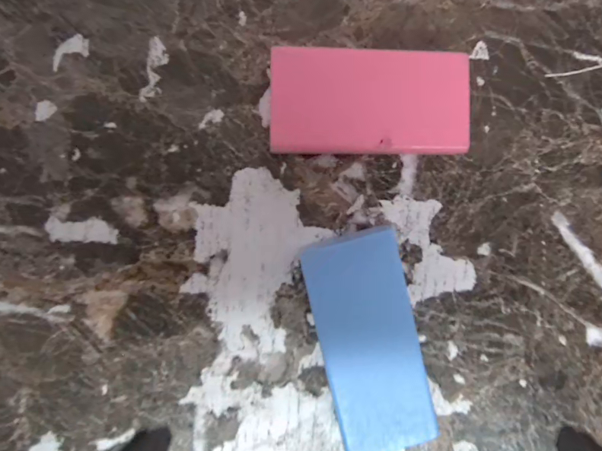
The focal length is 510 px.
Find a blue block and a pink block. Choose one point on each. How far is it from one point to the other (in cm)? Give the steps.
Blue block: pixel (349, 268), depth ~ 14.9 cm
Pink block: pixel (355, 100), depth ~ 15.0 cm
Difference across the image ~ 4.6 cm
Depth difference = 15.0 - 14.9 = 0.1 cm
Distance = sqrt(difference across the image**2 + depth difference**2) = sqrt(4.6**2 + 0.1**2) = 4.6 cm
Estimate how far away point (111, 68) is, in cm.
15.6
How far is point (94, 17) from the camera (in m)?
0.155
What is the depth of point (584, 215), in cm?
17.5
